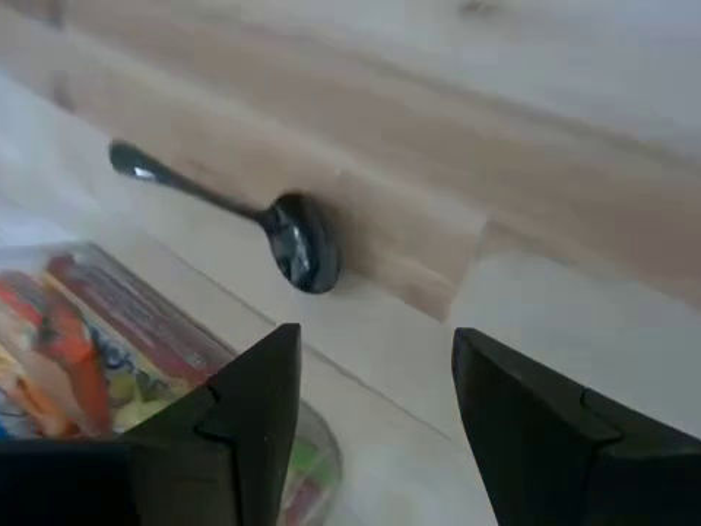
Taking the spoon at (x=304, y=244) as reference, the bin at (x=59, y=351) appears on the left side in the photo.
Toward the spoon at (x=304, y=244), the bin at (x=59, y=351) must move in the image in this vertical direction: up.
